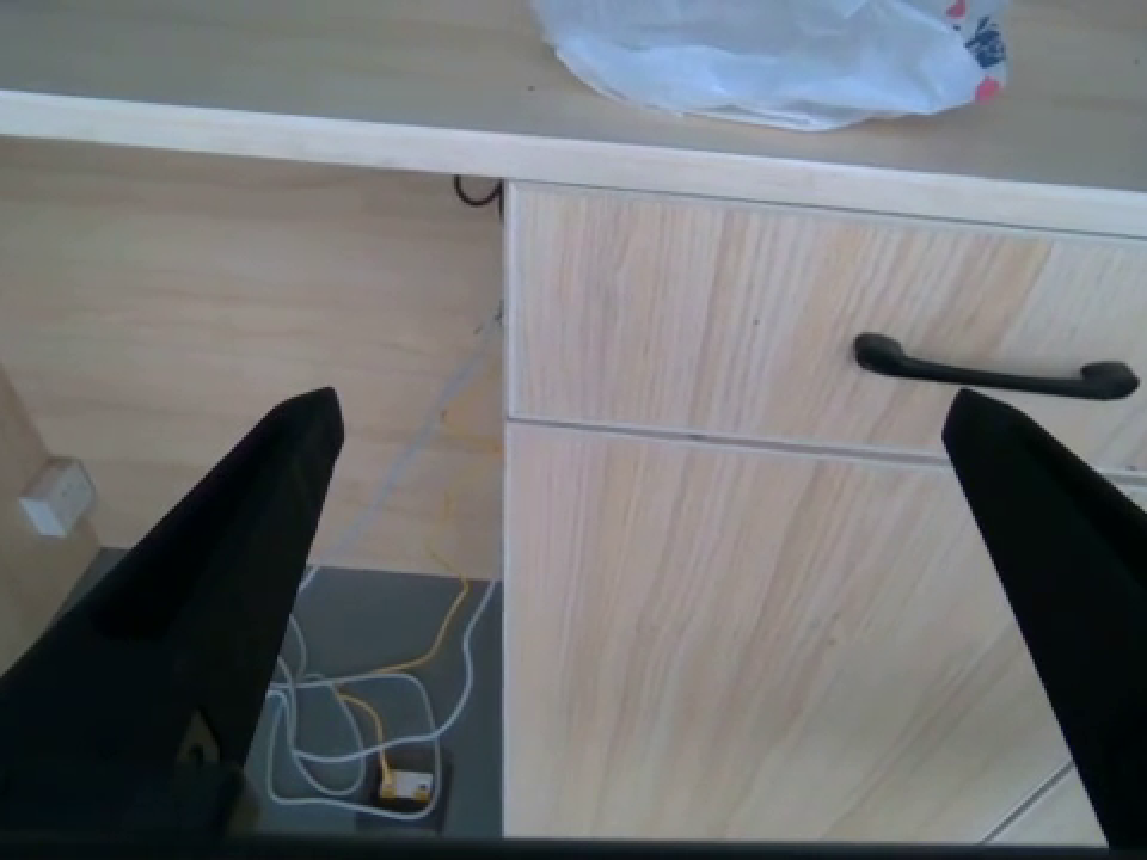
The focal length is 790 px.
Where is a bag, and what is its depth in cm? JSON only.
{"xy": [792, 63], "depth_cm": 30.9}
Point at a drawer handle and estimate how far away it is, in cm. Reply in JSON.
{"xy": [1105, 383], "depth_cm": 35.8}
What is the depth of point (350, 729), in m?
1.099
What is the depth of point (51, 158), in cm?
83.7
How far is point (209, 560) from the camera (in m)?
0.086
